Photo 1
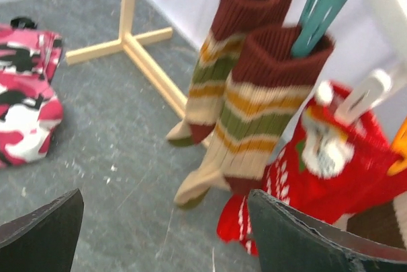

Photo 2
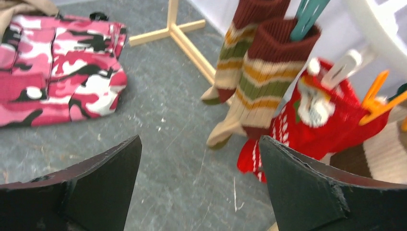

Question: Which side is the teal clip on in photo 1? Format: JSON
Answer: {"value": "right"}

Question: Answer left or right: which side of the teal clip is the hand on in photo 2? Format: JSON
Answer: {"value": "left"}

